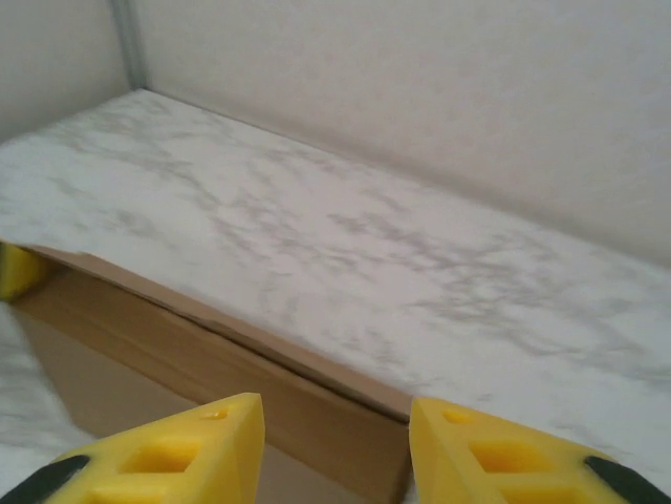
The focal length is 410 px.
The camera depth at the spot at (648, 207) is 0.593 meters.
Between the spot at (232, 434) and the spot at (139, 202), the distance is 0.616 meters.
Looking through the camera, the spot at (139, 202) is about 0.612 meters away.
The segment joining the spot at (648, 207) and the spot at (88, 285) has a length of 0.703 meters.
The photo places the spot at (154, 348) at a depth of 0.258 meters.
